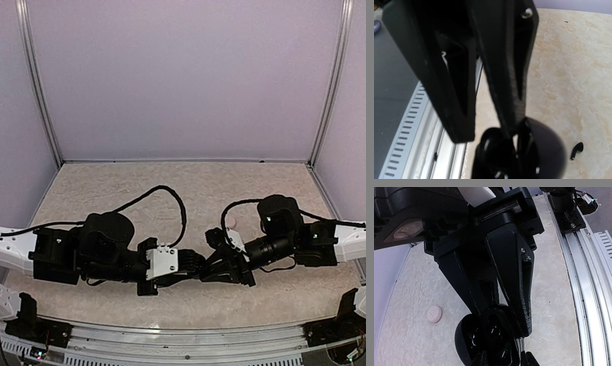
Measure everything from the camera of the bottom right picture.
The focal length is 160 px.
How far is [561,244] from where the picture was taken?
0.354 m

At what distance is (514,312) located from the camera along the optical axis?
4.14 inches

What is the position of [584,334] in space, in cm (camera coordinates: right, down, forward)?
(15.7, 10.0, 23.2)

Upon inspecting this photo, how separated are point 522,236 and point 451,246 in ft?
0.171

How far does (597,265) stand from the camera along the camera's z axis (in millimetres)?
281

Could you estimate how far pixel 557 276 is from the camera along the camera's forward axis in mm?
316

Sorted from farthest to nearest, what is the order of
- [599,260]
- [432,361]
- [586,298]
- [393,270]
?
1. [393,270]
2. [432,361]
3. [599,260]
4. [586,298]

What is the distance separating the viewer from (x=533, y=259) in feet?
0.462

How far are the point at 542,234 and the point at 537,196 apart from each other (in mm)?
207

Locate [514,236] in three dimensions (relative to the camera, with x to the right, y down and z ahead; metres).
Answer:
(0.013, -0.025, 0.096)

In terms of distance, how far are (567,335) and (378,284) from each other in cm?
76.3

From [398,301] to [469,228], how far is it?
59.8 cm

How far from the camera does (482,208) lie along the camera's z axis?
10.7 centimetres

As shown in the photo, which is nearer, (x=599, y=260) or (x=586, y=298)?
(x=586, y=298)

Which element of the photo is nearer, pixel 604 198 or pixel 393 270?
pixel 604 198

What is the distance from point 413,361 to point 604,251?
56.5 cm

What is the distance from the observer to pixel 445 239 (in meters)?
0.117

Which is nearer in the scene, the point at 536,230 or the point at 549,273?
the point at 536,230

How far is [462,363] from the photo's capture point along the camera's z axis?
308 mm

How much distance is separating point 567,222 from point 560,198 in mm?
68

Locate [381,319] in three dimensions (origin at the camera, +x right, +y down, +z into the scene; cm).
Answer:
(-50.9, 18.9, 58.5)

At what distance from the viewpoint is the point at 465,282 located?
11.4 centimetres

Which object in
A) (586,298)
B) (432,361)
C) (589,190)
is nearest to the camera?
(586,298)
